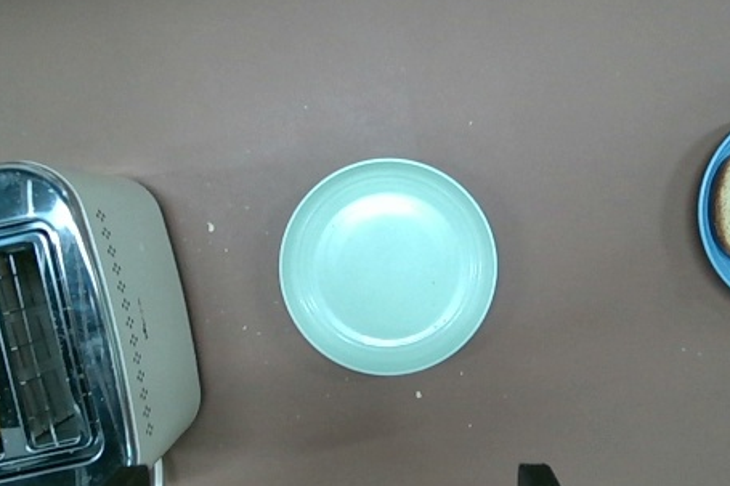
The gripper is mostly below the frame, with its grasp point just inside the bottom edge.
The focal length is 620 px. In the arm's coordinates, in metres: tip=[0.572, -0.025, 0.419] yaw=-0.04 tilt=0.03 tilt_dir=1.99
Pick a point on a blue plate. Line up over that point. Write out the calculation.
Blue plate: pixel (387, 267)
Going straight down, the gripper lands at: (371, 281)
Error right in the image ≈ 0.015 m
Error up in the image ≈ 0.014 m
Image right, in the arm's axes = (cos(yaw), sin(yaw)) = (cos(-0.04), sin(-0.04)) = (0.999, -0.040)
Image up, in the arm's axes = (-sin(yaw), cos(yaw)) = (0.040, 0.999)
Move = error right · image right + error up · image up = 0.015 · (0.999, -0.040) + 0.014 · (0.040, 0.999) = (0.016, 0.013) m
New position = tip + move = (0.572, -0.025) + (0.016, 0.013) = (0.588, -0.012) m
Distance to move = √(0.016² + 0.013²) = 0.021 m
Lined up already (within 0.02 m)? 0.021 ≥ 0.02, so no
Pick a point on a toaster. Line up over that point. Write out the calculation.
Toaster: pixel (61, 259)
Going straight down, the gripper lands at: (371, 281)
Error right in the image ≈ -0.199 m
Error up in the image ≈ 0.040 m
Image right, in the arm's axes = (cos(yaw), sin(yaw)) = (cos(-0.04), sin(-0.04)) = (0.999, -0.040)
Image up, in the arm's axes = (-sin(yaw), cos(yaw)) = (0.040, 0.999)
Move = error right · image right + error up · image up = -0.199 · (0.999, -0.040) + 0.040 · (0.040, 0.999) = (-0.197, 0.048) m
New position = tip + move = (0.572, -0.025) + (-0.197, 0.048) = (0.375, 0.023) m
Distance to move = √((-0.197)² + 0.048²) = 0.203 m
Lined up already (within 0.02 m)? 0.203 ≥ 0.02, so no
